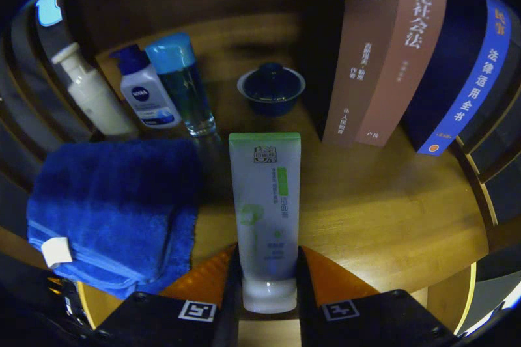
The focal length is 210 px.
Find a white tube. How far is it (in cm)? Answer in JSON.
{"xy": [264, 151], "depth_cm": 10.8}
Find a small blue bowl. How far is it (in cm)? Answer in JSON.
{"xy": [273, 84], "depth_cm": 21.1}
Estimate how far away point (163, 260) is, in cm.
13.4
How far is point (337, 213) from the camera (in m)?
0.183
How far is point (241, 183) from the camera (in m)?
0.110
